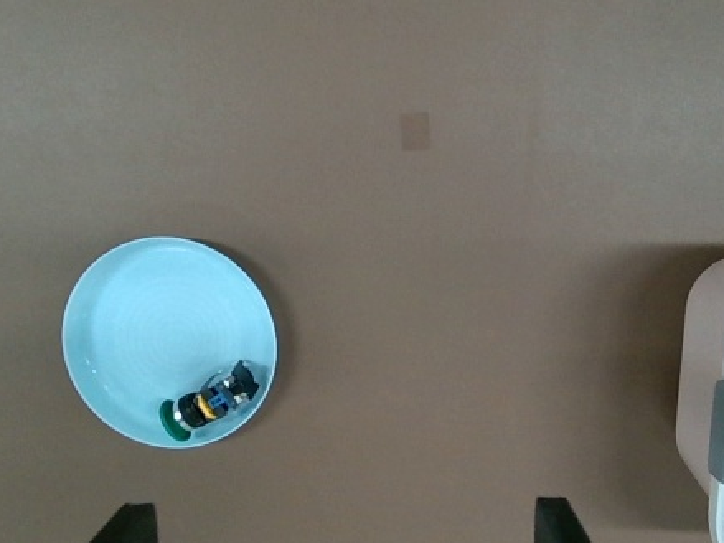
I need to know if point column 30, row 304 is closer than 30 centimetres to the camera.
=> no
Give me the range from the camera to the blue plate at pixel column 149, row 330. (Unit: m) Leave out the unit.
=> 0.566
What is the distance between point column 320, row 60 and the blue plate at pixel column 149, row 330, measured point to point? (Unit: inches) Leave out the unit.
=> 10.8
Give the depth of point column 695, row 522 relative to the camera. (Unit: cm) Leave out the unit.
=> 55.1
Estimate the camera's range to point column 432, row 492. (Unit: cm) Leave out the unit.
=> 56.9
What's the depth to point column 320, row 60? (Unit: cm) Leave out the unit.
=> 52.0
